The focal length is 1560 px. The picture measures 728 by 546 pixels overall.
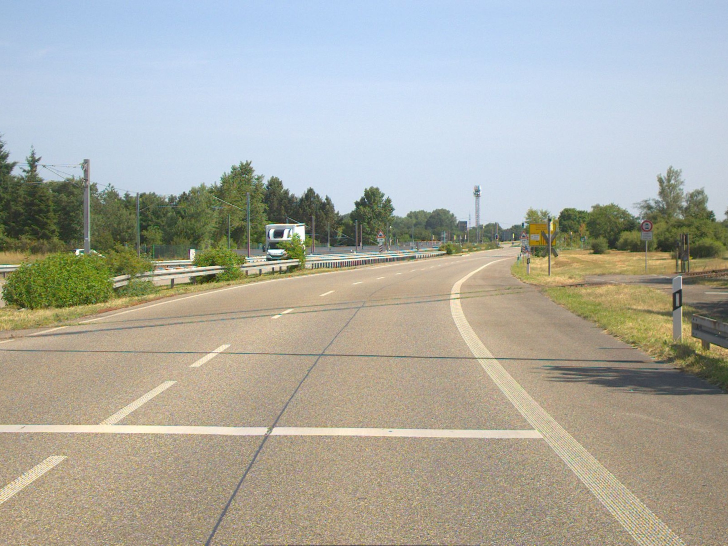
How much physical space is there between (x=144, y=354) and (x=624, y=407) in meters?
8.25

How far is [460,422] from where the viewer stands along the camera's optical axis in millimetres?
13378

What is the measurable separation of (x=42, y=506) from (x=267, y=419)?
4.58 meters

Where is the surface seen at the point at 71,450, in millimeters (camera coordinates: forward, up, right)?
(11376, -1287, -2139)

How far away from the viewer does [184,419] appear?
13.4 metres

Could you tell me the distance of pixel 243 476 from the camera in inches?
404

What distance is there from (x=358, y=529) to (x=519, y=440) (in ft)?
13.3

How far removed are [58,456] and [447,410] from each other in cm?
440

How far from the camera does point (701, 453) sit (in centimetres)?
1152

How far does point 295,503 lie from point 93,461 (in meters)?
2.23

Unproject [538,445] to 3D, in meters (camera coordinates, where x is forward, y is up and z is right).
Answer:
(11.88, -1.31, 1.33)

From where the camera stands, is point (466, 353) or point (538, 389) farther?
point (466, 353)

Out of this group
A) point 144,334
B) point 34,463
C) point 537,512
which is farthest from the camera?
point 144,334

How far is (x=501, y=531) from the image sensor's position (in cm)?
845

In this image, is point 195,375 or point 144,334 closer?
point 195,375

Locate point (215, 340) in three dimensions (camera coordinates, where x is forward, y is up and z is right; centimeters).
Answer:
(2429, -104, -231)

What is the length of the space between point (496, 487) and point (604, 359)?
10.8m

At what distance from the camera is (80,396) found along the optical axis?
15278 millimetres

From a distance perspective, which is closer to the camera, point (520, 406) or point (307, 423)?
point (307, 423)

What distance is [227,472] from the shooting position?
10.5 metres

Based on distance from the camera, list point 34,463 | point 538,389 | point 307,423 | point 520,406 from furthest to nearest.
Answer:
point 538,389
point 520,406
point 307,423
point 34,463

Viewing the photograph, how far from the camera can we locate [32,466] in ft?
34.7

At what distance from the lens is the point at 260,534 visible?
8.30 metres
